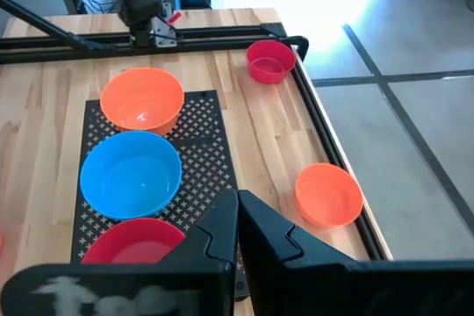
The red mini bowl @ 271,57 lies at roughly 0.736 m from the camera.
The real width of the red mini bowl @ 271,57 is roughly 0.117 m.
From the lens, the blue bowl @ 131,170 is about 0.387 m away.
